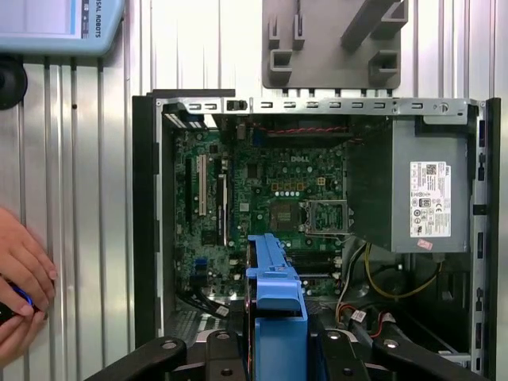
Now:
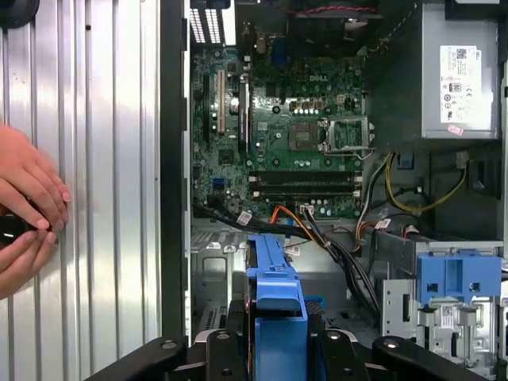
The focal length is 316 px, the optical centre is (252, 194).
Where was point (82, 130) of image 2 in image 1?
[69, 205]
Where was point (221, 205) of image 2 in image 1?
[201, 293]
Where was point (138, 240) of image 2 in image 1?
[124, 313]
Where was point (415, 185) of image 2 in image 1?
[396, 262]
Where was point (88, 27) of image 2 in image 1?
[74, 106]
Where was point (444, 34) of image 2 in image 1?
[414, 150]
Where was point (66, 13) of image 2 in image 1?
[53, 93]
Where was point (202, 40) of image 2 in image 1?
[183, 126]
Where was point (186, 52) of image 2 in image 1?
[159, 175]
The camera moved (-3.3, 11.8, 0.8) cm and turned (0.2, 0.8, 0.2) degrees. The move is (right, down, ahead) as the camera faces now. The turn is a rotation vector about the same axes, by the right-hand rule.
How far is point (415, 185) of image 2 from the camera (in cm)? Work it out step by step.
Same point in image 1: (396, 262)
Lens distortion: small
Without the rotation = (396, 262) rotated by (-0.2, -0.8, -0.2) degrees = (391, 262)
Disparity in y = 262 - 185 = 77 px
Pixels from centre = 262 - 194 = 68 px
Depth = (focal length * move down - pixels from centre * move ahead) / disparity = (316 * 11.8 - 68 * 0.8) / 77 = (3728.8 - 54.4) / 77 = 3674.4 / 77 = 47.7 cm
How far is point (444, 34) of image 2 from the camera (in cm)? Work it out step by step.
Same point in image 1: (414, 150)
Lens distortion: small
Without the rotation = (414, 150) rotated by (-0.2, -0.8, -0.2) degrees = (408, 151)
Disparity in y = 151 - 34 = 117 px
Pixels from centre = 151 - 194 = -43 px
Depth = (focal length * move down - pixels from centre * move ahead) / disparity = (316 * 11.8 - (-43) * 0.8) / 117 = (3728.8 - (-34.4)) / 117 = 3763.2 / 117 = 32.2 cm
